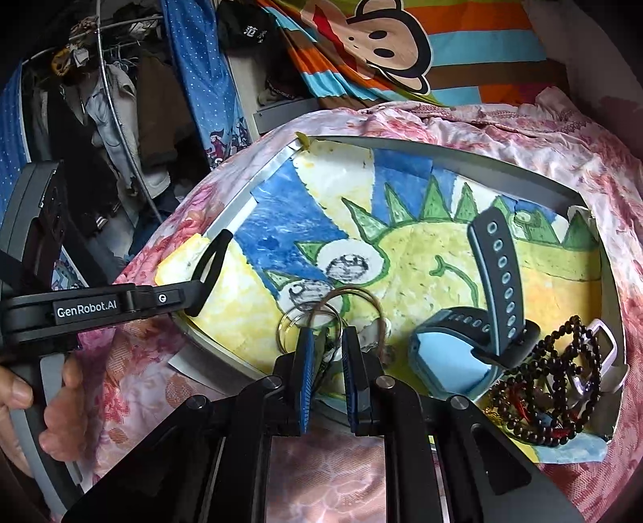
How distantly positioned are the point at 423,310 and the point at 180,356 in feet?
0.61

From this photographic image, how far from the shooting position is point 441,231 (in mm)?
192

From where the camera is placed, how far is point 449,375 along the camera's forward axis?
0.365ft

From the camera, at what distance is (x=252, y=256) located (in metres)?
0.21

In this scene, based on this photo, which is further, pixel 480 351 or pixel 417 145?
pixel 417 145

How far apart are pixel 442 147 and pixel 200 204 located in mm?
343

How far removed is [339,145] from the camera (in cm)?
26.4

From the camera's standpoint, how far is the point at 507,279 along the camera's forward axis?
64 millimetres

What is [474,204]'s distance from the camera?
0.20 m

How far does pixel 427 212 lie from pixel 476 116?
1.00 meters

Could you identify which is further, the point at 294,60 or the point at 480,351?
the point at 294,60

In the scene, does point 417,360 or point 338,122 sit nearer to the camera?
point 417,360

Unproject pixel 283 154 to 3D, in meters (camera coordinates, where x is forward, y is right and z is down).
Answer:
(0.264, -0.047, -0.137)

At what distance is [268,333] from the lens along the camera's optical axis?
6.68 inches

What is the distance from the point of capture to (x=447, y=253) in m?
0.18

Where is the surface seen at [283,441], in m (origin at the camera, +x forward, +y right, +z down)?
(0.121, -0.024, 0.102)

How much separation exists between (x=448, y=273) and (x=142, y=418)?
26.4 cm

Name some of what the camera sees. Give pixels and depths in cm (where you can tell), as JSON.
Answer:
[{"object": "dark beaded strand", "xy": [555, 367]}, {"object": "tray", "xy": [239, 207], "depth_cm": 23.0}, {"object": "white watch", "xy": [607, 349]}, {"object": "metal rings", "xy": [353, 297]}, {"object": "hair tie", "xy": [377, 306]}, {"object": "blue watch", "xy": [450, 363], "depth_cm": 11.5}]
